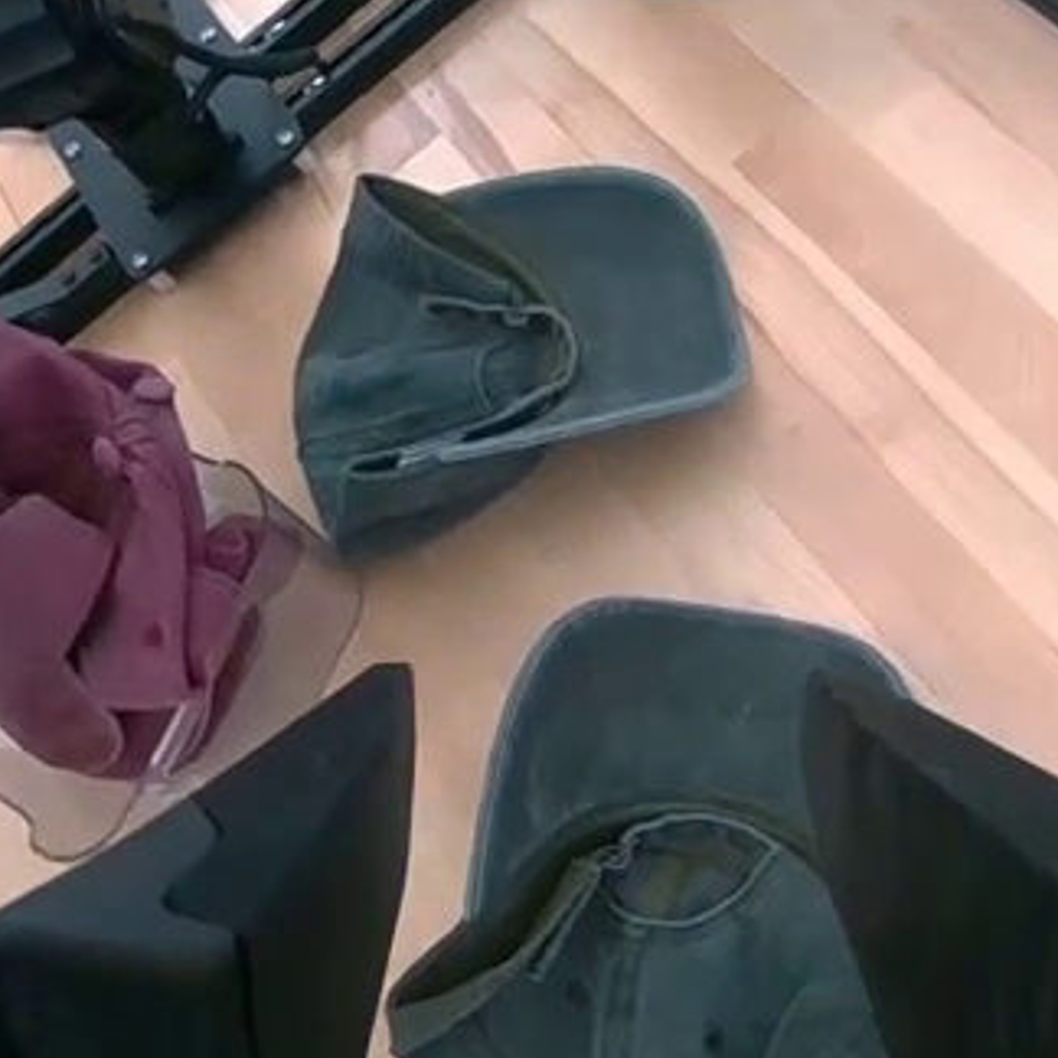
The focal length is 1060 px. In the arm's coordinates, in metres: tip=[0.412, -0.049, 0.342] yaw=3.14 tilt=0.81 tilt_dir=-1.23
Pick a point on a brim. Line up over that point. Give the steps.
Brim: pixel (661, 690)
Where the gripper would land: (841, 921)
Error right in the picture: about -0.056 m
Error up in the picture: about 0.085 m
Picture right, in the arm's axes = (cos(yaw), sin(yaw)) = (cos(3.14), sin(3.14)) = (-1.000, 0.002)
Picture up, in the arm's axes = (-sin(yaw), cos(yaw)) = (-0.002, -1.000)
Move = error right * picture right + error up * picture up = -0.056 * (-1.000, 0.002) + 0.085 * (-0.002, -1.000) = (0.056, -0.085) m
Target = tip + move = (0.412, -0.049) + (0.056, -0.085) = (0.468, -0.134) m
Distance to move = sqrt(0.056^2 + (-0.085)^2) = 0.102 m
Already lined up (within 0.02 m)? 0.102 >= 0.02, so no
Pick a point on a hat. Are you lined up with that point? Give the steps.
Hat: pixel (524, 328)
Where the gripper would land: (841, 921)
Error right in the picture: about -0.113 m
Error up in the picture: about 0.269 m
Picture right, in the arm's axes = (cos(yaw), sin(yaw)) = (cos(3.14), sin(3.14)) = (-1.000, 0.002)
Picture up, in the arm's axes = (-sin(yaw), cos(yaw)) = (-0.002, -1.000)
Move = error right * picture right + error up * picture up = -0.113 * (-1.000, 0.002) + 0.269 * (-0.002, -1.000) = (0.112, -0.269) m
Target = tip + move = (0.412, -0.049) + (0.112, -0.269) = (0.524, -0.318) m
Distance to move = sqrt(0.112^2 + (-0.269)^2) = 0.291 m
Lined up (within 0.02 m)? 0.291 >= 0.02, so no
